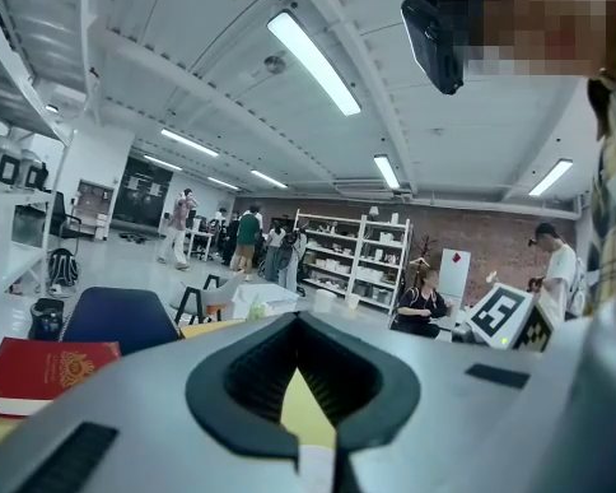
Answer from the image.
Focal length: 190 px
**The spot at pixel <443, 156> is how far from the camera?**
Around 2641 millimetres

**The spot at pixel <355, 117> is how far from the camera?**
Around 2280 millimetres

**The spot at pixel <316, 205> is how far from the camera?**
Around 5219 millimetres

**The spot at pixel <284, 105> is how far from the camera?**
Around 2234 millimetres

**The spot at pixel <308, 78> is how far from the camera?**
Around 1692 millimetres

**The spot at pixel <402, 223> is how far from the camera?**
Around 4313 millimetres

